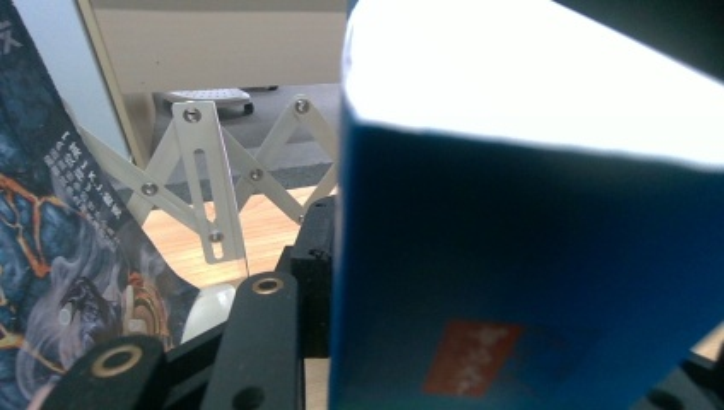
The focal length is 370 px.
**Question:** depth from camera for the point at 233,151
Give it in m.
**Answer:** 0.246 m.

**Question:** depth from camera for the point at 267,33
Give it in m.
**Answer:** 1.266 m.

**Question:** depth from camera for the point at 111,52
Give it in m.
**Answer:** 1.145 m.

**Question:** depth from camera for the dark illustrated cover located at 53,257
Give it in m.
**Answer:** 0.160 m.

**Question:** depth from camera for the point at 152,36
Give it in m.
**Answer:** 1.157 m.

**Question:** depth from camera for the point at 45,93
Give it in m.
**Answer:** 0.175 m.

